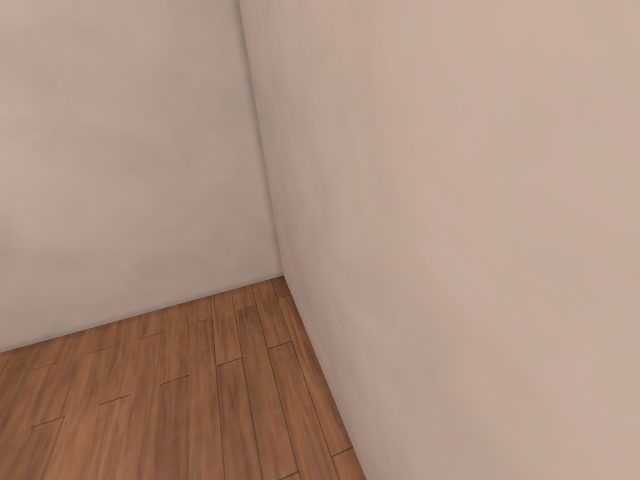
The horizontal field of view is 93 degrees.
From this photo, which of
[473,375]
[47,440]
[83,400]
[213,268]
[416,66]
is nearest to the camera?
[416,66]

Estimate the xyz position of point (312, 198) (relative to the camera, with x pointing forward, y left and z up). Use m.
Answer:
(0.869, 0.022, 0.119)

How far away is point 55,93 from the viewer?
1.176m

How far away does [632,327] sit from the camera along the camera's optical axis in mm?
196

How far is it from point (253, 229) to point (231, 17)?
100.9cm

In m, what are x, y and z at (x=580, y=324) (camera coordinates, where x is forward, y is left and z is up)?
(0.227, -0.196, -0.064)

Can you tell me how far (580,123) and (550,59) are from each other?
4.9 cm

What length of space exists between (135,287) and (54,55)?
112.5cm

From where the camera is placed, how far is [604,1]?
0.171 meters

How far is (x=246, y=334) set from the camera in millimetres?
1646

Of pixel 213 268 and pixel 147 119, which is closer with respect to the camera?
pixel 147 119

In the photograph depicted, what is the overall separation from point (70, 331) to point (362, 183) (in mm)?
2006

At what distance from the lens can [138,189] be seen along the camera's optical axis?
1455 millimetres

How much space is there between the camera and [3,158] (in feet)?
4.012

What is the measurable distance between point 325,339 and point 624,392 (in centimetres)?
103.4

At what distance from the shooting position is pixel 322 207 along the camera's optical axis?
79.5 centimetres

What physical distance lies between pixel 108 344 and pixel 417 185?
1.905 meters

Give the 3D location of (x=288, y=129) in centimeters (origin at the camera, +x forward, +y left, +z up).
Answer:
(94.5, 9.9, 34.6)

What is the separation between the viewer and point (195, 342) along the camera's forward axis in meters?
1.622

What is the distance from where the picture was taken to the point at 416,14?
0.311 m

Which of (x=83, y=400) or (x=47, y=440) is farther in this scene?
(x=83, y=400)

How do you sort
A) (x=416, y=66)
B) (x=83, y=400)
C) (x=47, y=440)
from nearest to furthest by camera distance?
(x=416, y=66) < (x=47, y=440) < (x=83, y=400)

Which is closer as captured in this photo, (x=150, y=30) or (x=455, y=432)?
(x=455, y=432)
